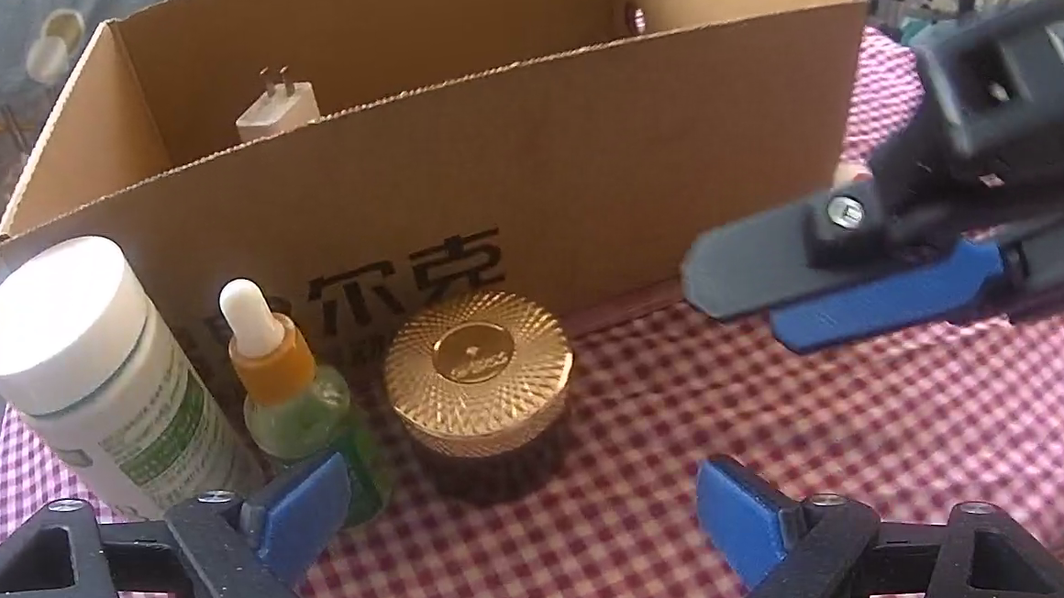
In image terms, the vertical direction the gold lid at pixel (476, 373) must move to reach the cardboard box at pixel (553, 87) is up.
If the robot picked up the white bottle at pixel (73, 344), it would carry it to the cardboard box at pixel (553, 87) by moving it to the right in the frame.
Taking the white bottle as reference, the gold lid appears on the right side in the photo.
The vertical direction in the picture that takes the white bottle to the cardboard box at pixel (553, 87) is up.
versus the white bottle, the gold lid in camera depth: farther
